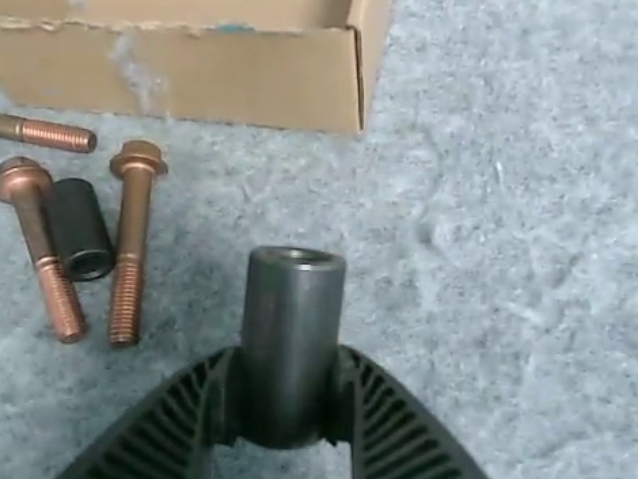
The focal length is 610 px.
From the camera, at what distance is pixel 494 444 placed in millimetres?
175

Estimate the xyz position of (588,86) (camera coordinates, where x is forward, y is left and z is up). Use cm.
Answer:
(23.6, -10.3, 5.8)

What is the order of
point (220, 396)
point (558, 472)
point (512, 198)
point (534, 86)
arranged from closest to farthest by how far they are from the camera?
point (220, 396) < point (558, 472) < point (512, 198) < point (534, 86)

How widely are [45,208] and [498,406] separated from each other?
0.17 m

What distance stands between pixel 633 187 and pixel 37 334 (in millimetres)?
209

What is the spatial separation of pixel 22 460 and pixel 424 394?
12.3 centimetres

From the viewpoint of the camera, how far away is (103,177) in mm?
237

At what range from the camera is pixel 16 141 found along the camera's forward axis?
0.25 metres

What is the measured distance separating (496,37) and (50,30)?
0.559 ft

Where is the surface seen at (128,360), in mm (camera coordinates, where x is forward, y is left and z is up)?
(198, 62, -39)

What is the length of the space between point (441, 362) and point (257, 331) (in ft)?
0.29

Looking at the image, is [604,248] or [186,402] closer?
[186,402]

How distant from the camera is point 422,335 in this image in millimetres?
193

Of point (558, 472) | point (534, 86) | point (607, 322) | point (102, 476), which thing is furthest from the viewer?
point (534, 86)

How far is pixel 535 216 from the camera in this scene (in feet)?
0.69

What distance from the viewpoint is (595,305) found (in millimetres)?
192

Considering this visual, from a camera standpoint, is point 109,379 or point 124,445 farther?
point 109,379

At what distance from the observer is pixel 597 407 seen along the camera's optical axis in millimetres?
177

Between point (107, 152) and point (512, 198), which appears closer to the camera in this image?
point (512, 198)

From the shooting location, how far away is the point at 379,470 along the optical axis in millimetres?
92

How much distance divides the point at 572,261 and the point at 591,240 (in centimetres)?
1.0

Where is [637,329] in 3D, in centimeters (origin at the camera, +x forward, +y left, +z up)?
(18.8, -9.7, -2.7)

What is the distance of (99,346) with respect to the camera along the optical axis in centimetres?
20.1
